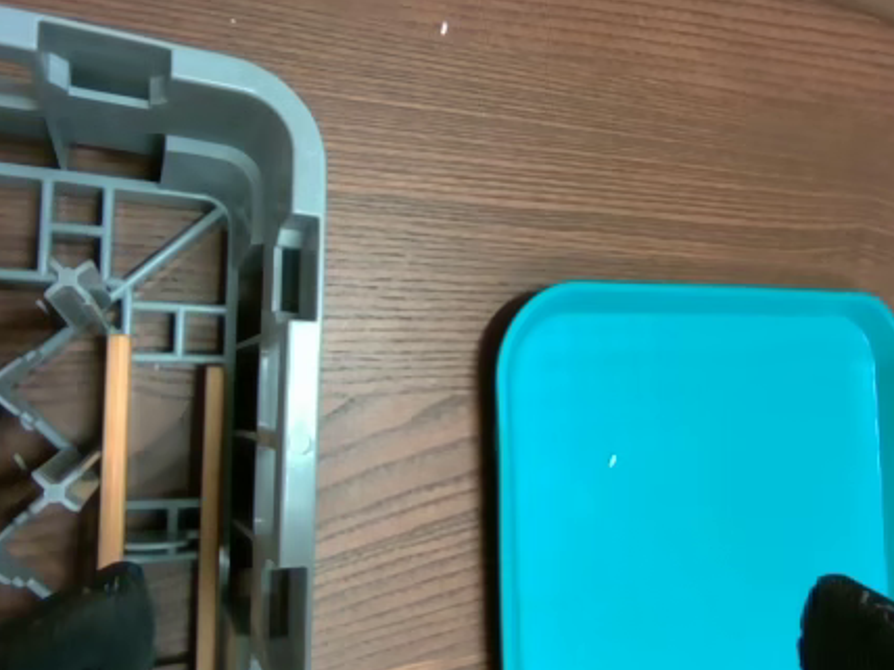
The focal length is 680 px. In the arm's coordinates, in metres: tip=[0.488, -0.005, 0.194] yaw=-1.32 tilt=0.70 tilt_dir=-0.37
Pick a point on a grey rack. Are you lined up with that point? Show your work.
Grey rack: pixel (118, 90)
Going straight down, the gripper lands at: (316, 514)
Offset right in the image ≈ -0.054 m
Offset up in the image ≈ 0.115 m
Image right, in the arm's axes = (cos(yaw), sin(yaw)) = (cos(-1.32), sin(-1.32)) = (0.248, -0.969)
Image up, in the arm's axes = (-sin(yaw), cos(yaw)) = (0.969, 0.248)
Move = offset right × image right + offset up × image up = -0.054 × (0.248, -0.969) + 0.115 × (0.969, 0.248) = (0.098, 0.081) m
Target = tip + move = (0.488, -0.005) + (0.098, 0.081) = (0.586, 0.076) m
Length of the move = √(0.098² + 0.081²) = 0.127 m
Lined up (within 0.02 m)? 0.127 ≥ 0.02, so no
